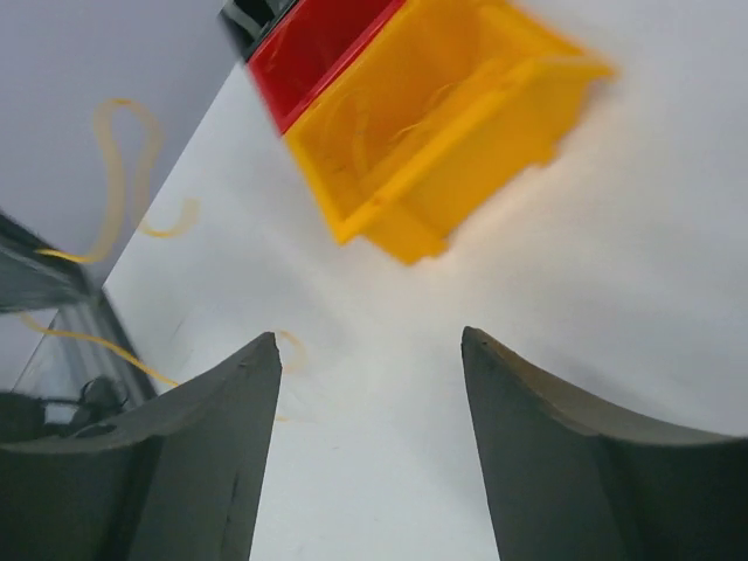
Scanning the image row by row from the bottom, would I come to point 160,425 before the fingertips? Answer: Yes
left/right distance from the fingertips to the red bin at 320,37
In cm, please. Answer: Left 4.7 cm
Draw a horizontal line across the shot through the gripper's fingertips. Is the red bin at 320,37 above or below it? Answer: Above
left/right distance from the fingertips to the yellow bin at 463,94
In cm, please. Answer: Right 6.8 cm
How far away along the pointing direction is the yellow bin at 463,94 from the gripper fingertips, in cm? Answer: Around 25.2 cm
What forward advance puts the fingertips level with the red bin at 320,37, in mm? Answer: Around 340 mm
